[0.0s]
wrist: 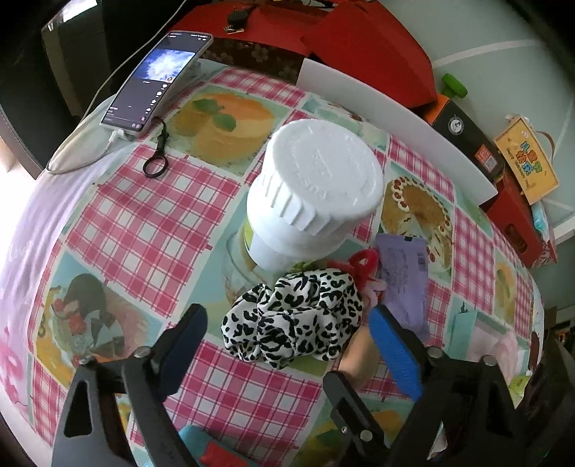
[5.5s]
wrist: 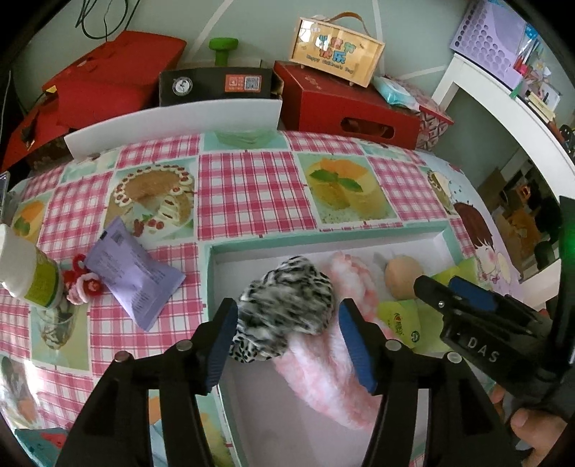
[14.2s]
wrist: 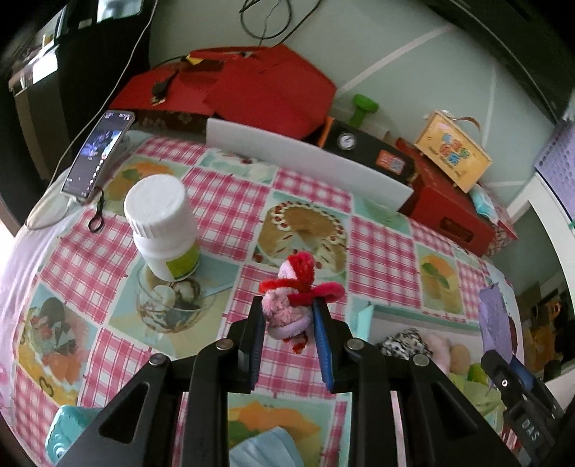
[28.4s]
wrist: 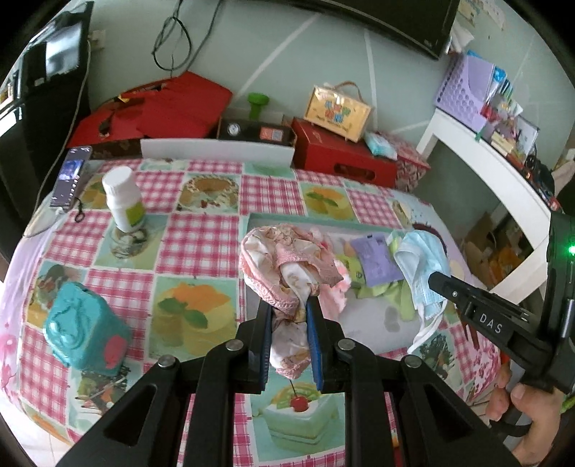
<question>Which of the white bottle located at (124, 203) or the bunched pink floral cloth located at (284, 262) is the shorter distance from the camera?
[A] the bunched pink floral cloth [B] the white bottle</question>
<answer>[A]</answer>
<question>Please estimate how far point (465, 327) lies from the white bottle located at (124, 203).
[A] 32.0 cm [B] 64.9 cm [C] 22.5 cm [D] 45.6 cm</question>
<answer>[B]</answer>
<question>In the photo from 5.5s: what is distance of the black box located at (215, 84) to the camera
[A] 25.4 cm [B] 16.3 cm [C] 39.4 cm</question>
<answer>[A]</answer>
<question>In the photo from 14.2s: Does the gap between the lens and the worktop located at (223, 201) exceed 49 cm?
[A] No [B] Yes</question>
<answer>[A]</answer>
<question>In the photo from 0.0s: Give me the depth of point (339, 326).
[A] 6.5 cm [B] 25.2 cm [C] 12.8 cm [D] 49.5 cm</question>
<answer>[C]</answer>
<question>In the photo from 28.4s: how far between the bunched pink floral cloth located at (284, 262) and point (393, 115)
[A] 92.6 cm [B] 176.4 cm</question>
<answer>[A]</answer>
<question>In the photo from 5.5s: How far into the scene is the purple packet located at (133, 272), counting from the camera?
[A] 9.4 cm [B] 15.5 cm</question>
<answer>[B]</answer>
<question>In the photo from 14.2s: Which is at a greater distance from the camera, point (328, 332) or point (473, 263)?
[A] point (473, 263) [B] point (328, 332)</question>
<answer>[A]</answer>
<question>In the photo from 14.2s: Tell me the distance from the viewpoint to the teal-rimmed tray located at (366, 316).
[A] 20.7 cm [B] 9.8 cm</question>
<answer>[A]</answer>
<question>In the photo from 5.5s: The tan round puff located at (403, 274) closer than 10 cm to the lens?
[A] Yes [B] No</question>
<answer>[B]</answer>
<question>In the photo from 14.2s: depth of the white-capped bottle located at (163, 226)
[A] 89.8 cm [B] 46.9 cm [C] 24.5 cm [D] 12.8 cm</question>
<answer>[D]</answer>
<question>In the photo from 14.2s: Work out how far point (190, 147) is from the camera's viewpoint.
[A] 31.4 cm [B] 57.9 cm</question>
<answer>[A]</answer>
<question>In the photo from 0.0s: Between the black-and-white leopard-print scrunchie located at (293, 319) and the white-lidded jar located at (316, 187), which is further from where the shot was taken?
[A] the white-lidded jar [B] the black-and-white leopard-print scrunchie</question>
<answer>[B]</answer>
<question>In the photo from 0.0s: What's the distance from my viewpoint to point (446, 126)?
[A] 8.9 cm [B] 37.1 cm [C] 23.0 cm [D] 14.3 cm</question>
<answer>[C]</answer>
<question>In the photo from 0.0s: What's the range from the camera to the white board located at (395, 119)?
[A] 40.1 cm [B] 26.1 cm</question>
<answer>[B]</answer>
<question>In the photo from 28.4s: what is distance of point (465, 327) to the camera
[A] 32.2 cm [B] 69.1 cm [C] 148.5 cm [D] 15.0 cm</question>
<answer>[A]</answer>
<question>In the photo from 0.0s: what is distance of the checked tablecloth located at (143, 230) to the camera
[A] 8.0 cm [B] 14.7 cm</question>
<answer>[B]</answer>
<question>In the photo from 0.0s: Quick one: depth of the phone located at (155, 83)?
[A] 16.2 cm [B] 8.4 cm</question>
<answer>[A]</answer>
